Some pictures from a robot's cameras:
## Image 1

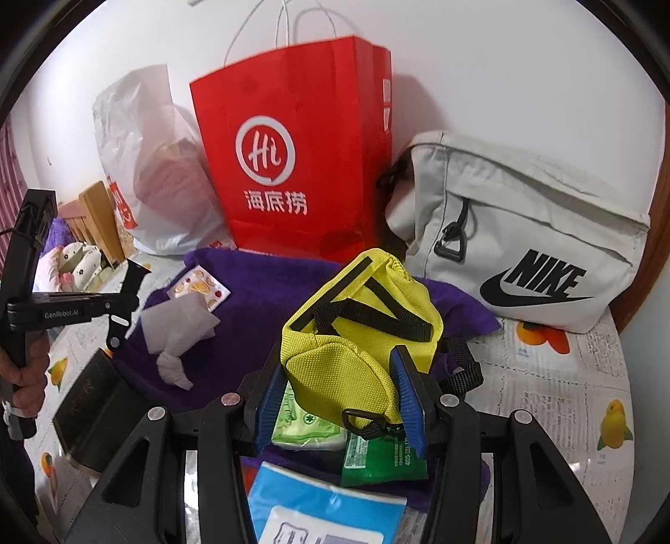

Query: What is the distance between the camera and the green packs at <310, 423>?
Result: 6.7 inches
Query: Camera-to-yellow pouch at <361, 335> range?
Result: 4.8 inches
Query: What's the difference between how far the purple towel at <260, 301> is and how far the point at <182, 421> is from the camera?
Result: 9.1 inches
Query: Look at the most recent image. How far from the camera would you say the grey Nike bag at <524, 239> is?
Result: 7.8 inches
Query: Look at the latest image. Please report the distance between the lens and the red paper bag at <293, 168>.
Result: 10.1 inches
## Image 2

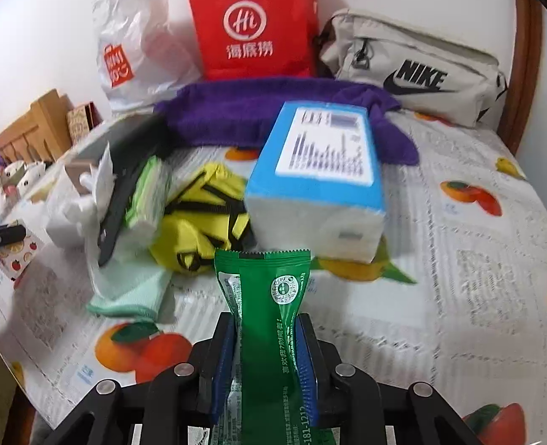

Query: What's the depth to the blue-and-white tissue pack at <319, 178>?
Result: 6.4 inches
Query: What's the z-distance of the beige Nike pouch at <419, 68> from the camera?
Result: 13.4 inches
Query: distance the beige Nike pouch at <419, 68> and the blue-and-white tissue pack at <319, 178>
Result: 14.9 inches
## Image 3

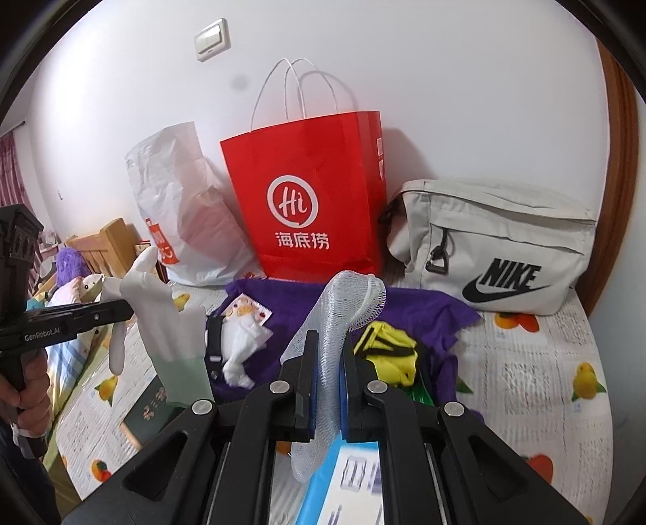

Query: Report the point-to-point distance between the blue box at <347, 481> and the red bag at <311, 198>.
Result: 13.2 inches
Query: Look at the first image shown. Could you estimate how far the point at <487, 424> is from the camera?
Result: 2.6 inches
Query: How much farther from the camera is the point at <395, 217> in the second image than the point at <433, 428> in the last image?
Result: 5.9 inches
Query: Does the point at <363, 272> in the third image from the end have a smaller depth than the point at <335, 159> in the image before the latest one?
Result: yes
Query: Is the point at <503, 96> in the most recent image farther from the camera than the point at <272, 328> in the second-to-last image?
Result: yes
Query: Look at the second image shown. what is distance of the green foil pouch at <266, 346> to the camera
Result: 4.1 inches
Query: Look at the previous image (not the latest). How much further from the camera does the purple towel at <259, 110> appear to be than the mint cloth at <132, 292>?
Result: 8.8 inches
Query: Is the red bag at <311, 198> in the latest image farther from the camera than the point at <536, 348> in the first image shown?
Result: yes
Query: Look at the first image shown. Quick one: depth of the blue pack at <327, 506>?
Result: 4.0 inches
